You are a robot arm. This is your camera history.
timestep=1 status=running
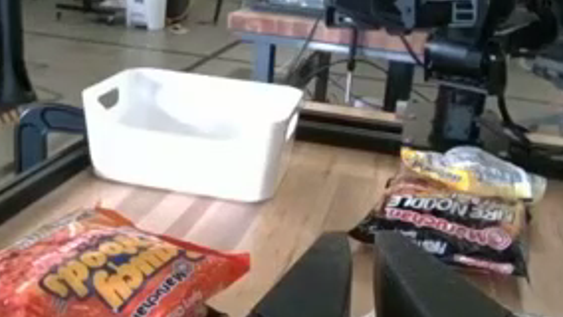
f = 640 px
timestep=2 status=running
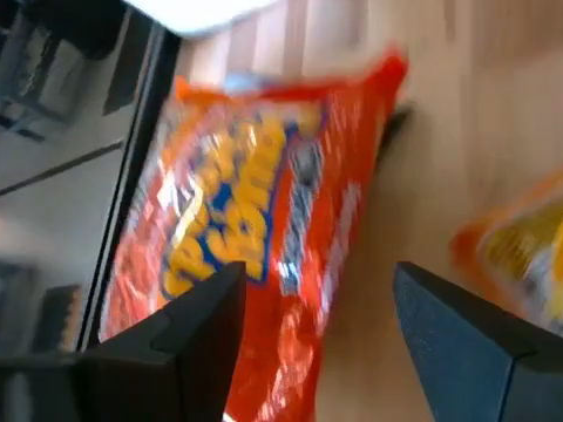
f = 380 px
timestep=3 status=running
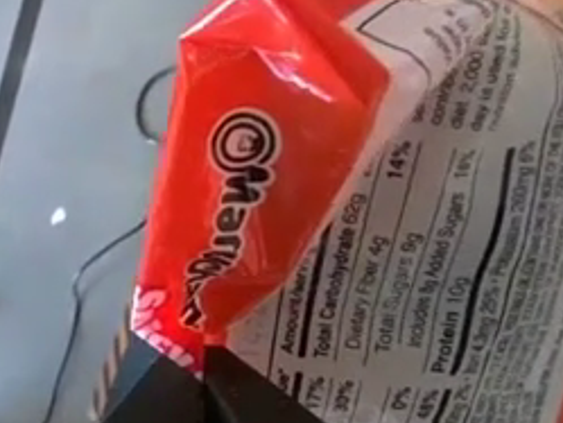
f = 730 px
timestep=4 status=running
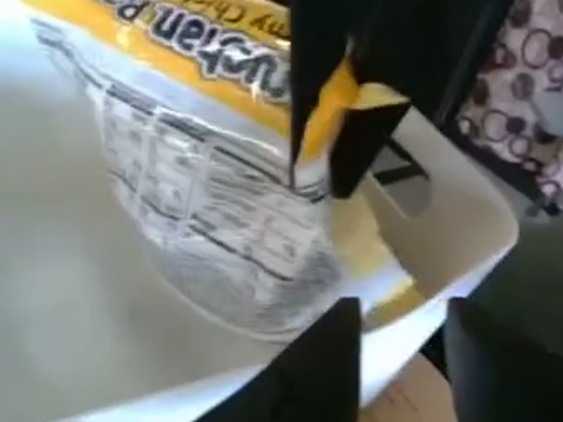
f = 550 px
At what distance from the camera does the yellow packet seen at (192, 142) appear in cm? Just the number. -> 15.5
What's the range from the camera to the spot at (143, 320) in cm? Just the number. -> 19.8
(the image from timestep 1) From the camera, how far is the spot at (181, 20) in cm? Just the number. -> 539.6
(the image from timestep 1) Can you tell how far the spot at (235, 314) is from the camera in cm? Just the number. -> 43.3
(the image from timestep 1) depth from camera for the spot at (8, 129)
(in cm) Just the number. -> 335.8
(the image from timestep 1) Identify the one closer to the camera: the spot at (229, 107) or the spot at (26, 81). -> spot at (229, 107)
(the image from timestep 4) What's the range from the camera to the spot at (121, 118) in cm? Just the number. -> 16.6
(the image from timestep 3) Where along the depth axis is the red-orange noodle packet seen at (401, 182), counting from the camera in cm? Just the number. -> 11.6
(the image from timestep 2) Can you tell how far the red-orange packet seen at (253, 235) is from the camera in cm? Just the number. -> 12.7
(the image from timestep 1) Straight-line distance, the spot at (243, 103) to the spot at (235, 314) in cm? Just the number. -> 27.1
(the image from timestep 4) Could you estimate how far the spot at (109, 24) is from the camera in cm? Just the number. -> 15.5
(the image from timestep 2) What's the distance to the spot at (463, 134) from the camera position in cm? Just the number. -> 15.8
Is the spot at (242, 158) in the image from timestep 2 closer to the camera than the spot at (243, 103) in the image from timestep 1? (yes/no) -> Yes
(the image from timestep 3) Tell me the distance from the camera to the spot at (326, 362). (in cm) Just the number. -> 11.6
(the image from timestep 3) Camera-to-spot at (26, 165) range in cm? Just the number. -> 160.3
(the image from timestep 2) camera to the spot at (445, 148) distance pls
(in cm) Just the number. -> 16.1
